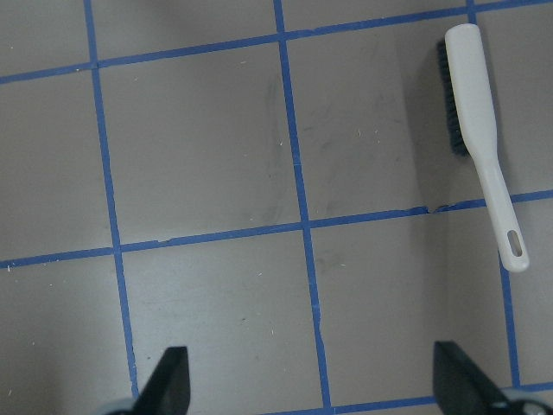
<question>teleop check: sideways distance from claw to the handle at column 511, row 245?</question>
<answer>22.8 cm right</answer>
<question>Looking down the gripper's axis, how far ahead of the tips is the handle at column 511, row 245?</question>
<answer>25.7 cm</answer>
